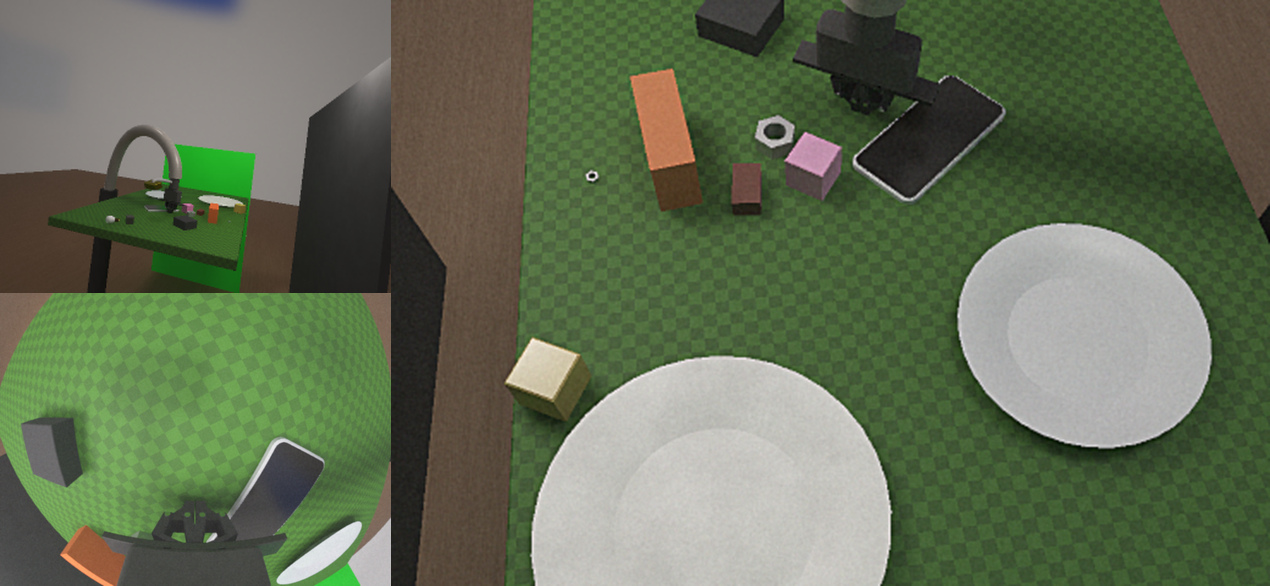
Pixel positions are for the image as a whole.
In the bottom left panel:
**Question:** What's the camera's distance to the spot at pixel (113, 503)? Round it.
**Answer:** From the viewpoint of this photo, the spot at pixel (113, 503) is 0.14 m away.

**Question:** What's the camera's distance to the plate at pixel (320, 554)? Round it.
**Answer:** From the viewpoint of this photo, the plate at pixel (320, 554) is 0.18 m away.

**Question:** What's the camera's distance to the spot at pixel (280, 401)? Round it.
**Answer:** From the viewpoint of this photo, the spot at pixel (280, 401) is 0.10 m away.

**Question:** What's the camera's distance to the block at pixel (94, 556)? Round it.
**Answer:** From the viewpoint of this photo, the block at pixel (94, 556) is 0.13 m away.

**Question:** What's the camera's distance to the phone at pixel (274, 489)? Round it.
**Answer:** From the viewpoint of this photo, the phone at pixel (274, 489) is 0.12 m away.

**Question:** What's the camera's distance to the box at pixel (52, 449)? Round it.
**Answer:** From the viewpoint of this photo, the box at pixel (52, 449) is 0.09 m away.

